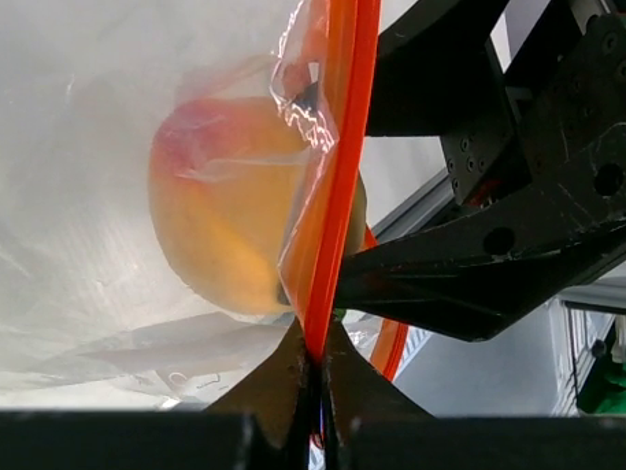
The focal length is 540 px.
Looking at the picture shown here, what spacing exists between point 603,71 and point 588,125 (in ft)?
0.051

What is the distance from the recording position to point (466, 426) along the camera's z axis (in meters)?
0.033

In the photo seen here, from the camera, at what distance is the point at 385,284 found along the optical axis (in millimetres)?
174

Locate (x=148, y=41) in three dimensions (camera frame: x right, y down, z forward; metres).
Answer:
(-0.097, -0.113, 0.319)

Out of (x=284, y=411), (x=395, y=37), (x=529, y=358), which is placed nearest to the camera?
(x=284, y=411)

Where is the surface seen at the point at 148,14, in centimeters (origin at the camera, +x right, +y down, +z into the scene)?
(-9.6, -12.9, 31.8)

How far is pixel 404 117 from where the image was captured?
0.219 metres

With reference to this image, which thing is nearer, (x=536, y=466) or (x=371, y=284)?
(x=536, y=466)

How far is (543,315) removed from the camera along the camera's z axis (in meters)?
0.847

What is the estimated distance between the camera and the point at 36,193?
0.277 metres

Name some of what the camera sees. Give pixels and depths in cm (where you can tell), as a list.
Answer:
- zipper strip (345, 126)
- peach (229, 215): 18.2 cm

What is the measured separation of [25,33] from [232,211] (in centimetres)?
17.2

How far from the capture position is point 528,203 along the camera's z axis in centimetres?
14.8

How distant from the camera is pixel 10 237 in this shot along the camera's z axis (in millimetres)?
269

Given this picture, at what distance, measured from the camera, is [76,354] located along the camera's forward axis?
29.6 centimetres

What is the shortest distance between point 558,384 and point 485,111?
0.880 metres

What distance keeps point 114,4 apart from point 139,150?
0.080 metres

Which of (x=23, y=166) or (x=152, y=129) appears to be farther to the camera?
(x=152, y=129)
